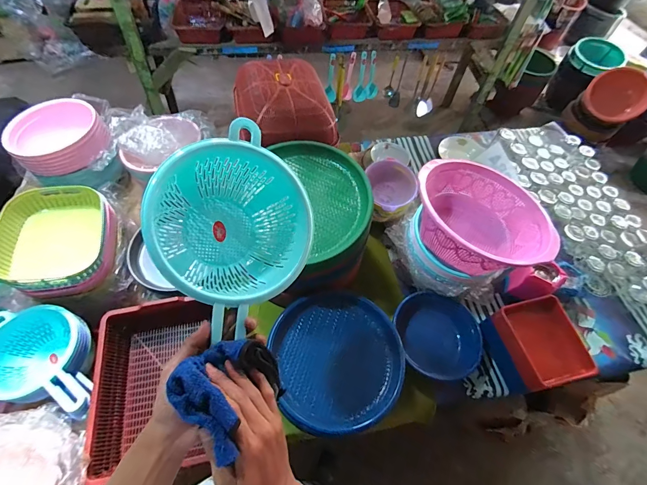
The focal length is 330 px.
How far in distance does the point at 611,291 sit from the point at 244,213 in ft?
4.36

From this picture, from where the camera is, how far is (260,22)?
1.54m

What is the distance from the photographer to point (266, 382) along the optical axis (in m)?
0.41

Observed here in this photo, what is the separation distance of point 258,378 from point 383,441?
1.18 m

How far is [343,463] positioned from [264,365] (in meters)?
1.15

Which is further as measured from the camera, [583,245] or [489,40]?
[489,40]

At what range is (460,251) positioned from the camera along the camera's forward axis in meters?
0.84

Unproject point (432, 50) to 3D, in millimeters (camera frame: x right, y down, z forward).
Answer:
(641, -1128, 1930)

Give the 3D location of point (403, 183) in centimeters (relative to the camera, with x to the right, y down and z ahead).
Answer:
(28.3, -21.0, 116.4)

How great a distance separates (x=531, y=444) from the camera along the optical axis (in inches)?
54.73

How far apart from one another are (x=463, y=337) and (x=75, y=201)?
1273 mm

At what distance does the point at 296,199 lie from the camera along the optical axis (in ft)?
1.66

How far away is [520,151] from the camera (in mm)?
1417

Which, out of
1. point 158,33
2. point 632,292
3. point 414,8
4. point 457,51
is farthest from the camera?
point 457,51

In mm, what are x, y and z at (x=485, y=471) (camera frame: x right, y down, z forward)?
(671, 948, 1359)

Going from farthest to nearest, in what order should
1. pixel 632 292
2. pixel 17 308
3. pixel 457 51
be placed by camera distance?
1. pixel 457 51
2. pixel 632 292
3. pixel 17 308

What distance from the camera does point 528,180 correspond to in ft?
4.21

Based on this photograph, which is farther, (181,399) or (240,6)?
(240,6)

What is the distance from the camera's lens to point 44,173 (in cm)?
112.8

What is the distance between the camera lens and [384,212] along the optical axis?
1.13 meters

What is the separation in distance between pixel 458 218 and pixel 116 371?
1.10 m

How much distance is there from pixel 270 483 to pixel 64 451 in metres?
0.61

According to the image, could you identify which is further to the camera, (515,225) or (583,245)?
(583,245)
